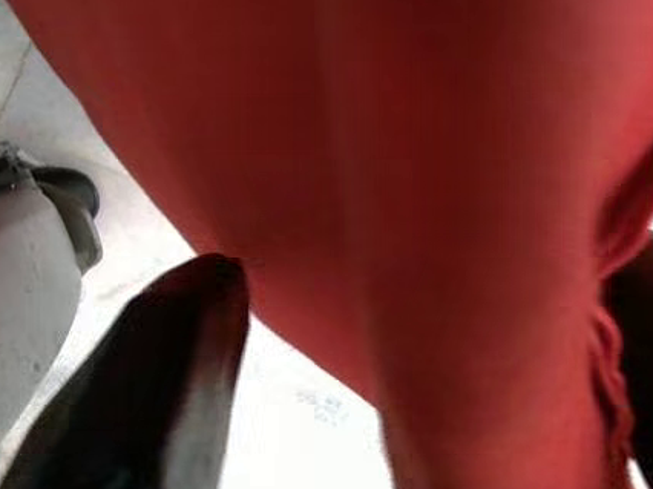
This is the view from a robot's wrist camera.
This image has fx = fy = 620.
sensor-to-point (x=520, y=425) distance: 64 mm
point (x=475, y=385) z distance from camera: 63 mm
measured depth of point (x=60, y=206): 307 mm
point (x=140, y=371) depth from viewpoint: 66 mm
